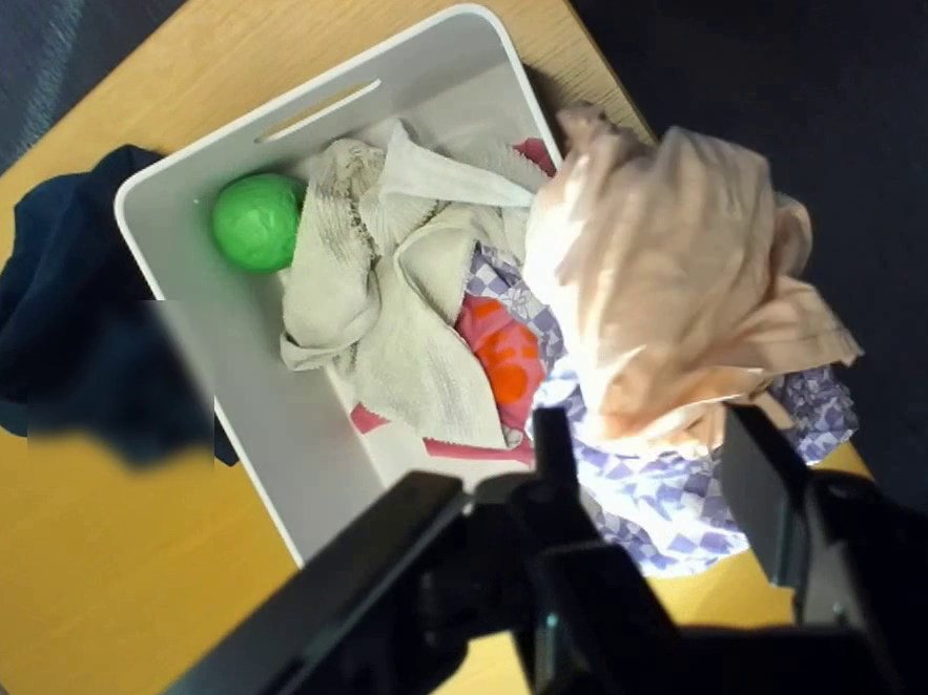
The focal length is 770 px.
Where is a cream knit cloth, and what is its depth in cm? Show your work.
Location: (374, 279)
Edge pixels: (385, 417), (425, 149)
Size in the image = sqrt((425 - 385)^2 + (417 - 149)^2) = 271 px
Real size ≈ 21.0 cm
Depth = focal length * real size / size in the image = 770 * 21.0 / 271 = 59.7 cm
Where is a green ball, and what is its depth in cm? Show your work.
Location: (256, 208)
Edge pixels: (246, 269), (263, 174)
Size in the image = sqrt((263 - 246)^2 + (269 - 174)^2) = 97 px
Real size ≈ 7.4 cm
Depth = focal length * real size / size in the image = 770 * 7.4 / 97 = 58.7 cm
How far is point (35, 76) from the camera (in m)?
1.487
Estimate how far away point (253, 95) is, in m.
0.646
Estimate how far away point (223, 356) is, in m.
0.559
